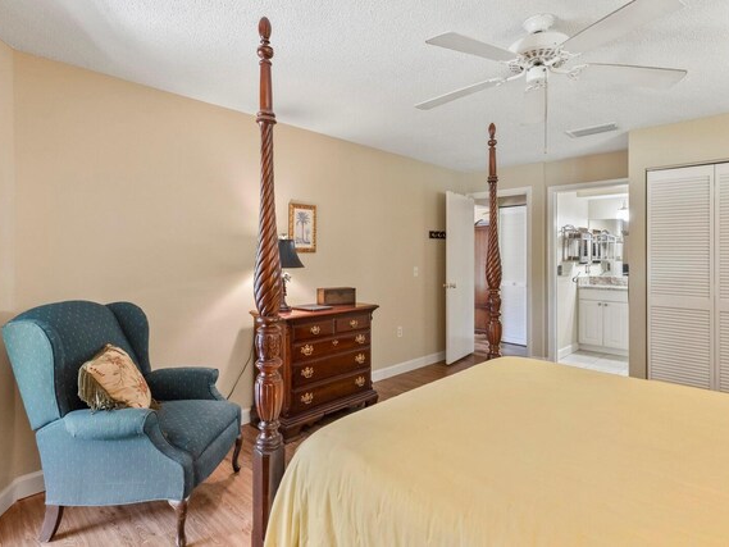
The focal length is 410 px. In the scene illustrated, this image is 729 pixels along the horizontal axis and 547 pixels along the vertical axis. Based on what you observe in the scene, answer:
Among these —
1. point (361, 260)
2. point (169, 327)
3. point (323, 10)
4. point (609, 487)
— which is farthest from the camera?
point (361, 260)

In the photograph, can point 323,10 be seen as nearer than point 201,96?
Yes

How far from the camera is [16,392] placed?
88.2 inches

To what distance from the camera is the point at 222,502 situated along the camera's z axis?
7.24 feet

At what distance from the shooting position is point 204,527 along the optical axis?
2011 millimetres

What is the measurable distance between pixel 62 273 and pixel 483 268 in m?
5.76

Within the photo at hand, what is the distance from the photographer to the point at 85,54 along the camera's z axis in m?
2.28

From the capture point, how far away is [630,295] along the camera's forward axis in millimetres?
3692

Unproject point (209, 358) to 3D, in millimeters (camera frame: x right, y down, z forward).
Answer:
(-1136, 620, 3021)

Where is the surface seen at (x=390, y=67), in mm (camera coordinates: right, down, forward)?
(151, -1207, 2388)

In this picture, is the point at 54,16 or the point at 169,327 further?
the point at 169,327

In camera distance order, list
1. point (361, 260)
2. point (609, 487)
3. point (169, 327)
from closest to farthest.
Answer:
point (609, 487) → point (169, 327) → point (361, 260)

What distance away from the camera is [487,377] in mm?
1992

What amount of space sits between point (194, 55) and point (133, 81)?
635mm

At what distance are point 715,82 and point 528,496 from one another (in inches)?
120

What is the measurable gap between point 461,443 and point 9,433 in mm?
2385

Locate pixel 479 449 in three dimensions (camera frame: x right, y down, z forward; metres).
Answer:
(0.36, 0.54, 1.25)

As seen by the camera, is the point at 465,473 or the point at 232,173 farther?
the point at 232,173

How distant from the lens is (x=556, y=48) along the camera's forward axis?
1818 millimetres

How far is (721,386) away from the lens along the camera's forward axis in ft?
10.7

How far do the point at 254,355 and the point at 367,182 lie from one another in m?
2.03

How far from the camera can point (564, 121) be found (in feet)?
10.9

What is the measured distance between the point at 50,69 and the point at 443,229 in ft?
12.9
